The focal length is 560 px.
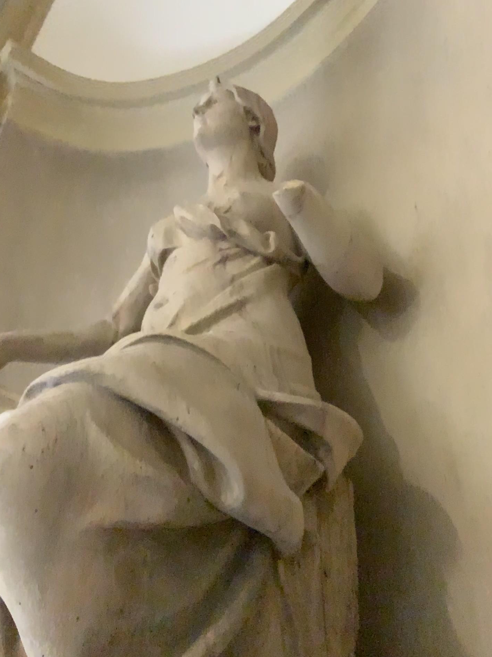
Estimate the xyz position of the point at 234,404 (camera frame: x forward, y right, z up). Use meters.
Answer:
(1.33, -0.03, -0.18)

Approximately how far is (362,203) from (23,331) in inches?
74.9

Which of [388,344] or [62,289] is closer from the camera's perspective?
[388,344]

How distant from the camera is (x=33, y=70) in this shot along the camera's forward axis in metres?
3.86

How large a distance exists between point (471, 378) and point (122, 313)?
57.2 inches

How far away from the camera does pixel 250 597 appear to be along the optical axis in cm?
125

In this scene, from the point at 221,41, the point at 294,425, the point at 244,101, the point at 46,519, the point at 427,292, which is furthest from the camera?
the point at 221,41

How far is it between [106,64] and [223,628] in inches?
164

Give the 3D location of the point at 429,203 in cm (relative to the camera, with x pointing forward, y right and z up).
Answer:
(208, 68, 46)

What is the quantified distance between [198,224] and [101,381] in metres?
1.05

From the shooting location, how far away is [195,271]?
197 cm

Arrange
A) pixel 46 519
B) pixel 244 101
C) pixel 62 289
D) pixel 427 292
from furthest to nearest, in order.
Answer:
pixel 62 289
pixel 244 101
pixel 427 292
pixel 46 519

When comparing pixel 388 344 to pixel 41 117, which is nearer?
pixel 388 344

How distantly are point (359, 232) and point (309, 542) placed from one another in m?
1.07

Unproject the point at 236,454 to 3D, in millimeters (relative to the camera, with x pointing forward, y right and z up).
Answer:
(1168, -19, -261)

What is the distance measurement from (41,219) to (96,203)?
0.36 meters

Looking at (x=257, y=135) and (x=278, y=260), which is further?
(x=257, y=135)

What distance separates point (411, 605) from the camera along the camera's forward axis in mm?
1664

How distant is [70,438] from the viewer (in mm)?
1090

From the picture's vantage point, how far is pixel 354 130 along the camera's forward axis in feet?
8.99

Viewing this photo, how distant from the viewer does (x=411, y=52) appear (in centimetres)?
246

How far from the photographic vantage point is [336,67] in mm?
3088

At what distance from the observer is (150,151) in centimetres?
390
